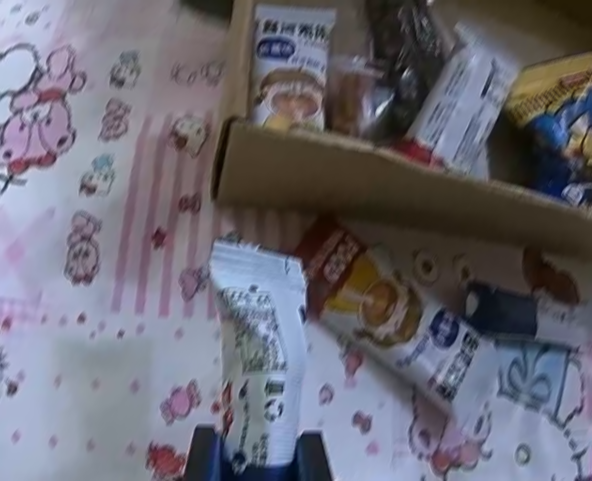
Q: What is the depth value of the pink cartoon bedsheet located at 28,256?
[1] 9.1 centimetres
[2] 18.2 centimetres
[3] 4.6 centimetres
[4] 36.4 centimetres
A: [2] 18.2 centimetres
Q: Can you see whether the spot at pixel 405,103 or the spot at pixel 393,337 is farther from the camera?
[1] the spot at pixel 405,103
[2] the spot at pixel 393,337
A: [1] the spot at pixel 405,103
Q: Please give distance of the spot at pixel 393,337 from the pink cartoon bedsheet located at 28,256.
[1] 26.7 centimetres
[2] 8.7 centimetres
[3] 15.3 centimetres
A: [3] 15.3 centimetres
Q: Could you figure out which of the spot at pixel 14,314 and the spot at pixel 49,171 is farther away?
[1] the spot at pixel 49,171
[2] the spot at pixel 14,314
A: [1] the spot at pixel 49,171
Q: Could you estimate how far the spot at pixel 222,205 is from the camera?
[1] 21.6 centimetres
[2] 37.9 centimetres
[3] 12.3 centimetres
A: [1] 21.6 centimetres
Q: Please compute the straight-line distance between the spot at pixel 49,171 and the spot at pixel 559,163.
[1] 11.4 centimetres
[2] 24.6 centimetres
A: [2] 24.6 centimetres
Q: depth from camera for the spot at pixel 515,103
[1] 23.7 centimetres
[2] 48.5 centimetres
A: [1] 23.7 centimetres
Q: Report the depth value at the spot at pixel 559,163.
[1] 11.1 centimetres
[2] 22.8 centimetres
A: [2] 22.8 centimetres
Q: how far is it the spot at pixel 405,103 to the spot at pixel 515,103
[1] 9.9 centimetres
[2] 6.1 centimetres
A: [2] 6.1 centimetres
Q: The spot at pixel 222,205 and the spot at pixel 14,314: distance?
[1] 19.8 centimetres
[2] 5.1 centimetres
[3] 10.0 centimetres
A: [3] 10.0 centimetres
